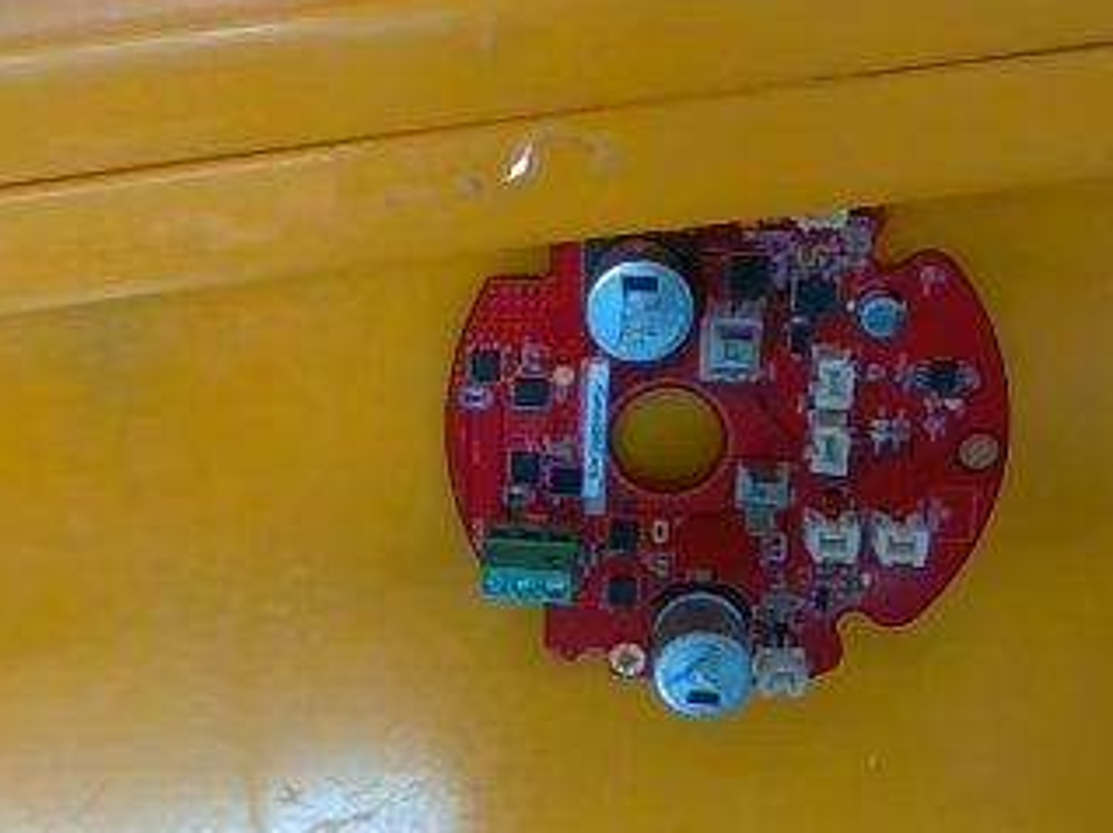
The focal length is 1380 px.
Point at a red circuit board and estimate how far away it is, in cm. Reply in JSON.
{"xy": [922, 446], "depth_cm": 22.4}
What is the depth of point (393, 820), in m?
0.268
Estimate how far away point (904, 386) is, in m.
0.221
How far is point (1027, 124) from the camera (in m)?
0.155
